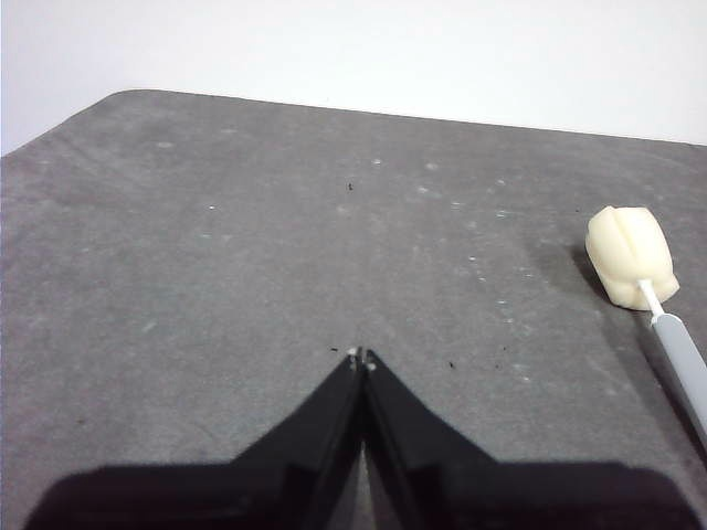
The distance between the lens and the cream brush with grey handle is 37.0 cm.
